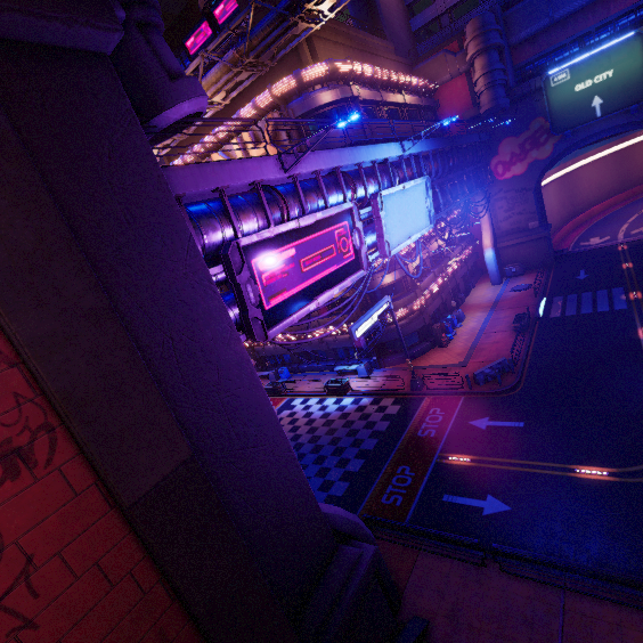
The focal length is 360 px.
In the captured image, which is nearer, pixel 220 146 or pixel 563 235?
pixel 220 146

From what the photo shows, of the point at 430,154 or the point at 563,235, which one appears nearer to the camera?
the point at 430,154

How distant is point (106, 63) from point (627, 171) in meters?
73.3

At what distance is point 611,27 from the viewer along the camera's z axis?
1259 inches

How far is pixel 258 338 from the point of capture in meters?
10.9

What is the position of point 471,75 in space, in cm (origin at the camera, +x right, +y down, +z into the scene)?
(1633, -2658, 3892)

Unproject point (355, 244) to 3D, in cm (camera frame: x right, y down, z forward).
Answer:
(145, -321, 1524)

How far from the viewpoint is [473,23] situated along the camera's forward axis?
33.6m

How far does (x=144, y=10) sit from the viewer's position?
888 cm

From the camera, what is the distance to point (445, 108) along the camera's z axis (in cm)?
4157

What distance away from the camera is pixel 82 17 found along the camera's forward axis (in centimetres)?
691

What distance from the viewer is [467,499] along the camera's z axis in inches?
627

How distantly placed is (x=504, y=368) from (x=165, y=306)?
2242 cm

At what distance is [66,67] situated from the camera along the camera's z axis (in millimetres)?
6857

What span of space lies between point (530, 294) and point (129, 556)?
3736 centimetres

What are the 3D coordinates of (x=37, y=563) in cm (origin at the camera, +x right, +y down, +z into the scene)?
(-371, 318, 495)

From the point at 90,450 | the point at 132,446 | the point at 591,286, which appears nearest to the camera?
the point at 90,450

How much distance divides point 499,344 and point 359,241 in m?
17.8

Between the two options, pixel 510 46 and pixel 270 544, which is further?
pixel 510 46

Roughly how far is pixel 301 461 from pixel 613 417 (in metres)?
17.4

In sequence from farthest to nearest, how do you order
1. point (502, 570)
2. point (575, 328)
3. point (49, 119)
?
point (575, 328), point (502, 570), point (49, 119)

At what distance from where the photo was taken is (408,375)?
2849 centimetres

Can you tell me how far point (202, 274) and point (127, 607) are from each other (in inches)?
238
